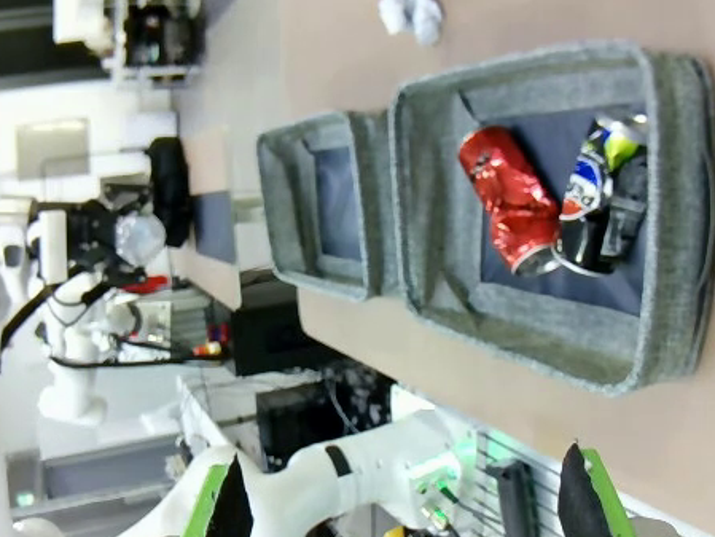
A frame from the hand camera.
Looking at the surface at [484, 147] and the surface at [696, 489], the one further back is the surface at [484, 147].
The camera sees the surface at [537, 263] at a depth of 17.7 in.
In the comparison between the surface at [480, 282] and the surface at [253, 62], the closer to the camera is the surface at [480, 282].
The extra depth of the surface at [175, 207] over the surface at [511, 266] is 68.4 in.
